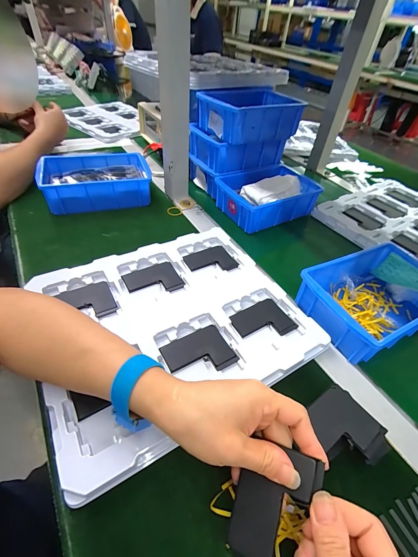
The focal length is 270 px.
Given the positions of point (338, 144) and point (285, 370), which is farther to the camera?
point (338, 144)

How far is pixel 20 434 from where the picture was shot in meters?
0.889

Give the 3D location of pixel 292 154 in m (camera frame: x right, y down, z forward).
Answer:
(0.258, -0.382, 0.824)

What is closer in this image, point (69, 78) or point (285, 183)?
point (285, 183)

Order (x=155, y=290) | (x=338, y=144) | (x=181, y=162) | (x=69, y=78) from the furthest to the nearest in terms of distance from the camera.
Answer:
(x=69, y=78) > (x=338, y=144) > (x=181, y=162) > (x=155, y=290)

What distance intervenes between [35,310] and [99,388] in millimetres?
98

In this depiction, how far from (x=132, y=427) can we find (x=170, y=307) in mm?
167

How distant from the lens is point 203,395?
20.7 centimetres

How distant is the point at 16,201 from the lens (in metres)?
0.528

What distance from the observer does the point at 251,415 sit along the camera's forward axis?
0.651ft

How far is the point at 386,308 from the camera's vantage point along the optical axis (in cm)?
41.0

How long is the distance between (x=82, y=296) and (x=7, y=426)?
2.811ft

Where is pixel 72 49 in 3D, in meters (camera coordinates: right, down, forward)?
(-0.702, -1.181, 1.421)

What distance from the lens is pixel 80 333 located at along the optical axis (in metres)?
0.246

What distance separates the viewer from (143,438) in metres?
0.246

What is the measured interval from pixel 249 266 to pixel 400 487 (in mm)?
313

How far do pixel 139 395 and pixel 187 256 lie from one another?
10.73 inches

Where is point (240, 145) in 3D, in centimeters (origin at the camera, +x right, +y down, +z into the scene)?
(6.4, -26.5, 53.6)

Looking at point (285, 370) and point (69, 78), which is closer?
point (285, 370)

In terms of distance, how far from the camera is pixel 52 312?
25.8cm

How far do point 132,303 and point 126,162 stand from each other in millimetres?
372

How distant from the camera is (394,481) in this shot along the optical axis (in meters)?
0.252

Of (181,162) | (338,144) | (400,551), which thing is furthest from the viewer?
(338,144)
